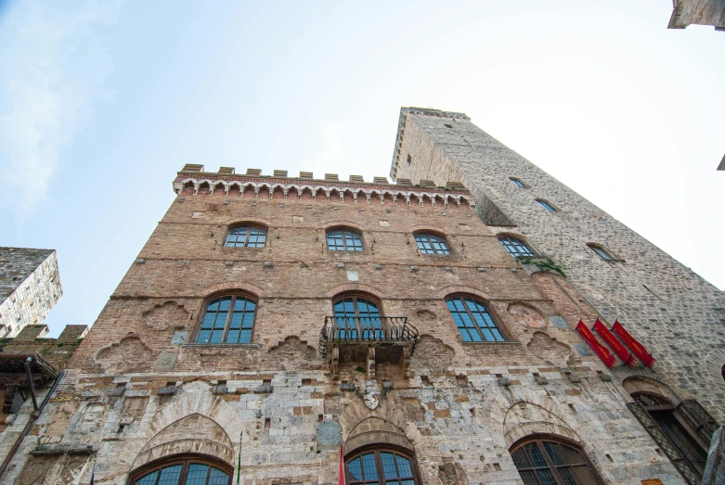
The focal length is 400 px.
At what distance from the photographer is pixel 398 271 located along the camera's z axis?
11430 millimetres

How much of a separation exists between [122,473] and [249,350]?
2.91 m

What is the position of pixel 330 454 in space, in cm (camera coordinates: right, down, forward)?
(-53, 355, 675)

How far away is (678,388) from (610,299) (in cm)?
318

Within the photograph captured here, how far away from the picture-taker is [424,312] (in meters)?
10.1

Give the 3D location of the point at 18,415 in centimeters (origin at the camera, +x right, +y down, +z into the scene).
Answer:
(-571, 288, 669)

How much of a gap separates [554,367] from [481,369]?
5.87 ft

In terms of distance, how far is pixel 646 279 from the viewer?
43.8ft

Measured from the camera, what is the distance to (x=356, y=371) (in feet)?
26.9

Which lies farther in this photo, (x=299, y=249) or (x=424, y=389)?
(x=299, y=249)

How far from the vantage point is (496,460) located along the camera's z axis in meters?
7.02

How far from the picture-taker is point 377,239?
12711mm

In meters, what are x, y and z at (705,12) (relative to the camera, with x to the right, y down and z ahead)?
(6.10, -4.10, 7.19)

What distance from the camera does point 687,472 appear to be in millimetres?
7355

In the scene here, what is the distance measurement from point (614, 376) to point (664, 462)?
1.98 m

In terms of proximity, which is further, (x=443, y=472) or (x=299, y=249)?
(x=299, y=249)

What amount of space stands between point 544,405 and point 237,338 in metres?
6.58

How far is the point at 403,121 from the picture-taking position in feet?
92.6

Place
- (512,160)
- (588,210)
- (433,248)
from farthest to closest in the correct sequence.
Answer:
(512,160), (588,210), (433,248)

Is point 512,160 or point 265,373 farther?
point 512,160

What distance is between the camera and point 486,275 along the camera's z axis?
38.8ft

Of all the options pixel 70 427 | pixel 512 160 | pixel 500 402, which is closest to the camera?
pixel 70 427

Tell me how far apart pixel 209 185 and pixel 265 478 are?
1024cm
